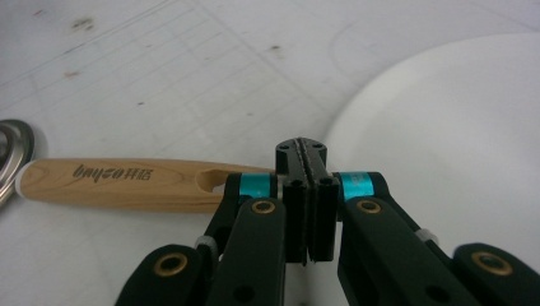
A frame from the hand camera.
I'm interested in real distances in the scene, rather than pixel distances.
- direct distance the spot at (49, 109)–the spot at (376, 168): 0.192 m.
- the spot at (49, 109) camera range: 0.170 m.
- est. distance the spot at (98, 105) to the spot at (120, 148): 0.040 m.
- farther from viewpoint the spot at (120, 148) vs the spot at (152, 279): The spot at (120, 148).
